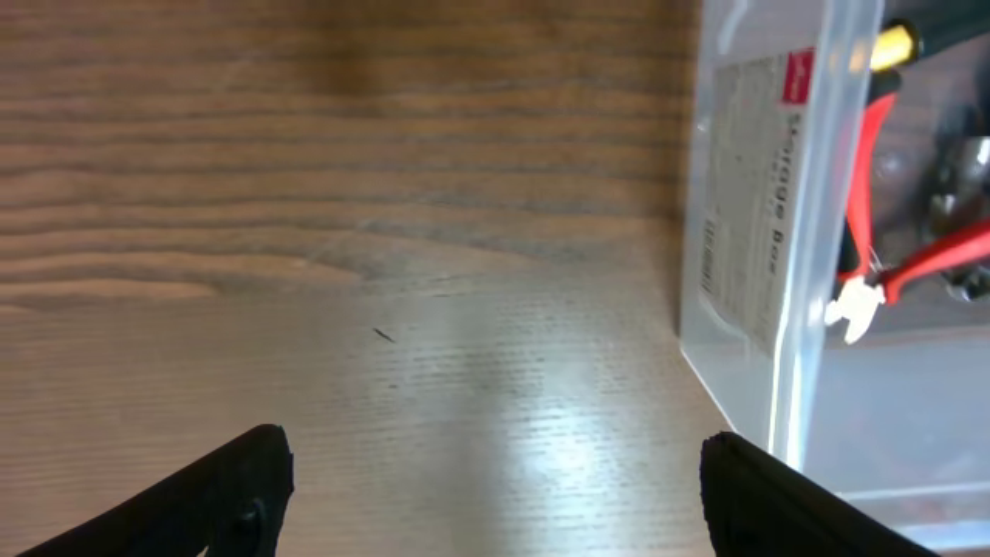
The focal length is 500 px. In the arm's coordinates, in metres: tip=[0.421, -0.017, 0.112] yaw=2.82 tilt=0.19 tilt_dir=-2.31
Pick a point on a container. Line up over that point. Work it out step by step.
Container: at (868, 410)
Where the gripper would land: (473, 278)
Offset right in the picture: about 0.194 m
Offset up in the picture: about -0.069 m
Picture right, in the arm's axes = (cos(yaw), sin(yaw)) = (cos(2.82), sin(2.82)) = (-0.949, 0.316)
Picture up, in the arm's axes = (-sin(yaw), cos(yaw)) = (-0.316, -0.949)
Move = offset right * picture right + offset up * picture up = 0.194 * (-0.949, 0.316) + (-0.069) * (-0.316, -0.949) = (-0.162, 0.127) m
Goal = tip + move = (0.421, -0.017) + (-0.162, 0.127) = (0.259, 0.110) m
Distance to move = sqrt((-0.162)^2 + 0.127^2) = 0.206 m
Already lined up (within 0.02 m)? 0.206 >= 0.02, so no
